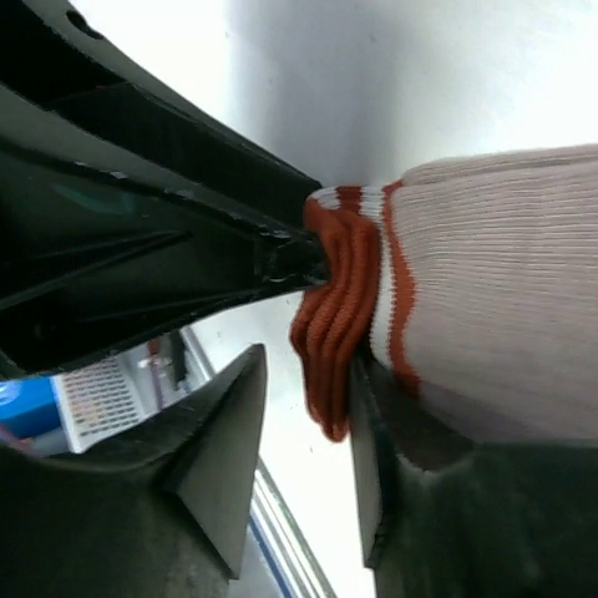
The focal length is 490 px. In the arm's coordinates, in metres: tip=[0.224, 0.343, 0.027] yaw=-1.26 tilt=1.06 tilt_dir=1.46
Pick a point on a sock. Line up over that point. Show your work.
Sock: pixel (540, 298)
Where the gripper would land: (306, 357)
Error right in the image: about 0.060 m
Error up in the image: about 0.045 m
Image right, in the arm's axes = (cos(yaw), sin(yaw)) = (cos(-1.26), sin(-1.26)) = (0.306, -0.952)
Image up, in the arm's axes = (-sin(yaw), cos(yaw)) = (0.952, 0.306)
Move = error right * image right + error up * image up = 0.060 * (0.306, -0.952) + 0.045 * (0.952, 0.306) = (0.061, -0.043) m
Target = tip + move = (0.224, 0.343) + (0.061, -0.043) = (0.285, 0.300) m
Distance to move = sqrt(0.061^2 + (-0.043)^2) = 0.075 m
Lined up already (within 0.02 m)? 0.075 >= 0.02, so no
